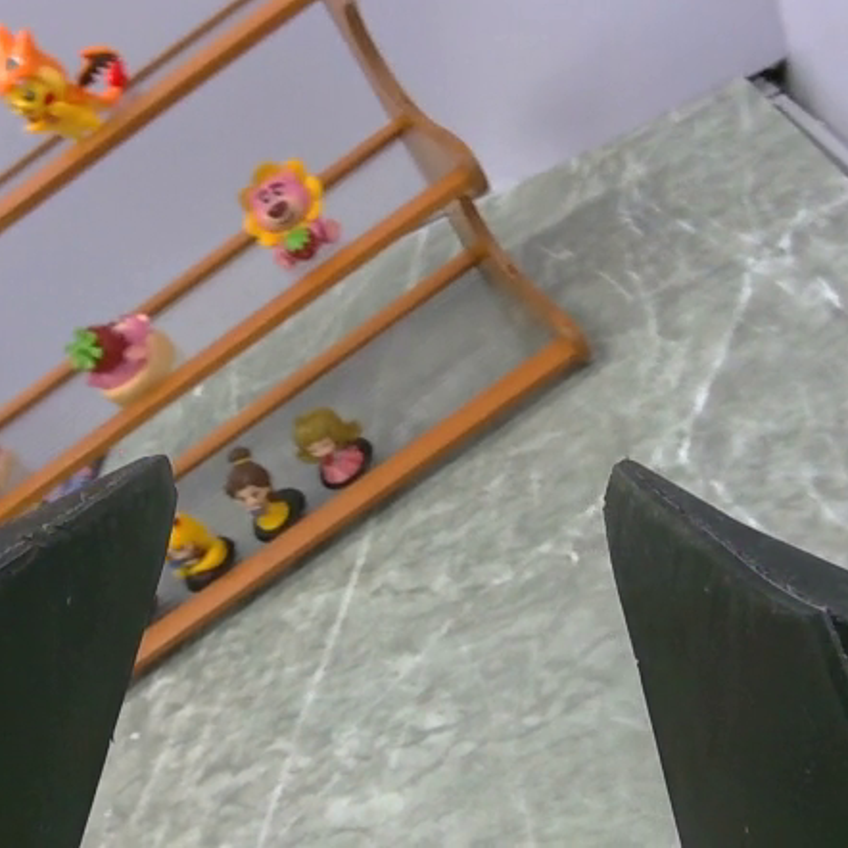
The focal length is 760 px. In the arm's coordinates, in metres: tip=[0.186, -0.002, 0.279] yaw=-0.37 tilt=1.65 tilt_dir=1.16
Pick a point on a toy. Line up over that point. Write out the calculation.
Toy: at (56, 104)
Spot straight below the gripper: (716, 834)
Offset right in the picture ≈ -0.209 m
Offset up in the picture ≈ 0.319 m
Picture right, in the arm's axes = (cos(yaw), sin(yaw)) = (cos(-0.37), sin(-0.37)) = (0.932, -0.362)
Picture up, in the arm's axes = (-sin(yaw), cos(yaw)) = (0.362, 0.932)
Move = offset right × picture right + offset up × picture up = -0.209 × (0.932, -0.362) + 0.319 × (0.362, 0.932) = (-0.079, 0.373) m
Target = tip + move = (0.186, -0.002) + (-0.079, 0.373) = (0.107, 0.371) m
Length of the move = √((-0.079)² + 0.373²) = 0.381 m
Lined up before the move (within 0.02 m)? 0.381 ≥ 0.02, so no
